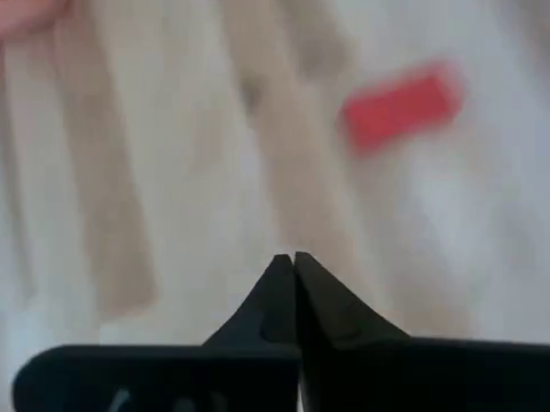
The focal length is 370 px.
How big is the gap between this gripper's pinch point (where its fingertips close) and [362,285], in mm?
119

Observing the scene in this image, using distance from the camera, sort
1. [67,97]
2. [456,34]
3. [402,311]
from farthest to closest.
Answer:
[67,97], [456,34], [402,311]

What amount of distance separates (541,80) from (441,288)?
134mm

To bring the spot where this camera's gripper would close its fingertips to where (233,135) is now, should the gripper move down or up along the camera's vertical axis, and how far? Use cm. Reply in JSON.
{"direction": "up", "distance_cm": 6.6}

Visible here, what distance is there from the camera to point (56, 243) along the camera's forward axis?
252mm

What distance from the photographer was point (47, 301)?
244 millimetres

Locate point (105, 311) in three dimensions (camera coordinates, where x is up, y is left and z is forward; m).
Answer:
(-0.070, 0.111, 0.236)

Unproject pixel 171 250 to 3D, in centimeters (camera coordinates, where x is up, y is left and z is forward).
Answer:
(-2.9, 6.8, 23.7)

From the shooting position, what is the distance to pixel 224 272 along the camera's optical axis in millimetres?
229

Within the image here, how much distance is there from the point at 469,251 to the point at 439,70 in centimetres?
11.1

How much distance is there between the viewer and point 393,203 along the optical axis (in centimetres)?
22.2

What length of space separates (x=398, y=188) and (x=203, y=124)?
5.21 inches

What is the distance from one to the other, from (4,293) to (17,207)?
6.3 centimetres

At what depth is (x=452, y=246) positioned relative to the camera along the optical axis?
0.699 ft

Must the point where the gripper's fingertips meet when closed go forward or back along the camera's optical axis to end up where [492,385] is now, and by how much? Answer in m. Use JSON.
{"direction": "back", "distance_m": 0.073}

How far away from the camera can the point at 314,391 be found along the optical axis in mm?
77

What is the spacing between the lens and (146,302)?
233 millimetres

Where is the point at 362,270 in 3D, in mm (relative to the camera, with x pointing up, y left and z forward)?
(-37, -50, 217)

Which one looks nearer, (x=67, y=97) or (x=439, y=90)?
(x=439, y=90)

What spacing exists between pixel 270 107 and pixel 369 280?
0.126m

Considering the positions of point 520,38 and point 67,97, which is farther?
point 67,97

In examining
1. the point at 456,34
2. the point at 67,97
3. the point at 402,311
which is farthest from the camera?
the point at 67,97

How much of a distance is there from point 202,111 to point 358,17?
0.121 m

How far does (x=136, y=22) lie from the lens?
278mm

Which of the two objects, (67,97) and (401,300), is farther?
(67,97)

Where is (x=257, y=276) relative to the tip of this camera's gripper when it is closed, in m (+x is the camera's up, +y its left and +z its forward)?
(-0.024, 0.014, 0.116)

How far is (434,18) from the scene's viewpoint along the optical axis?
0.241m
